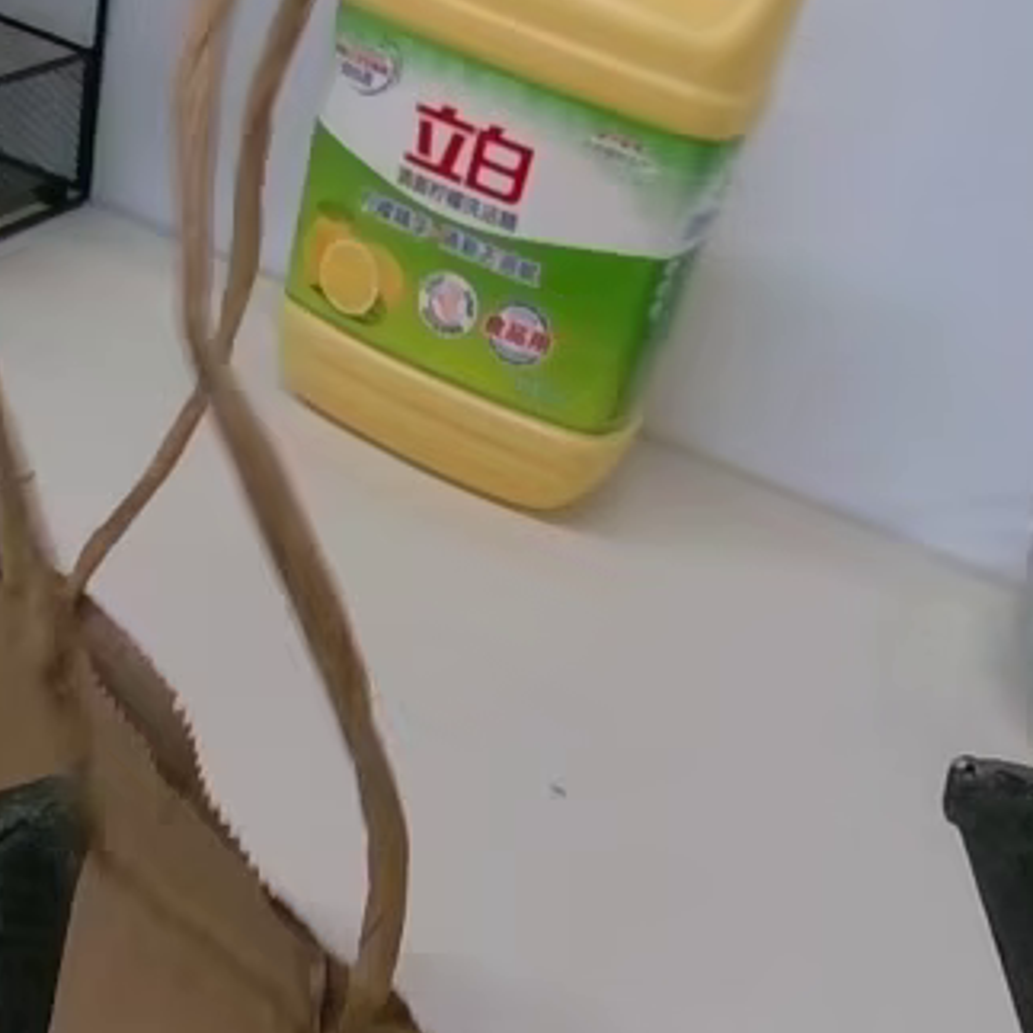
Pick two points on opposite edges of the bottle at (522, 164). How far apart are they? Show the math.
Actual span ≈ 13.6 cm
Opposite edges: (331, 95), (704, 231)
Span in the image = sqrt((704 - 331)^2 + (231 - 95)^2) = 397 px
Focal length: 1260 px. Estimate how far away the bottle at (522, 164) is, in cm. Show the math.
Distance = focal length * actual span / span in the image = 1260 * 13.6 / 397 = 43.2 cm
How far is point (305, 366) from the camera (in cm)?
48.9
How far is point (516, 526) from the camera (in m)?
0.475
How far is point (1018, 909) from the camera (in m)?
0.094
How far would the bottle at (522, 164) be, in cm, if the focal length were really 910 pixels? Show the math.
Distance = focal length * actual span / span in the image = 910 * 13.6 / 397 = 31.2 cm
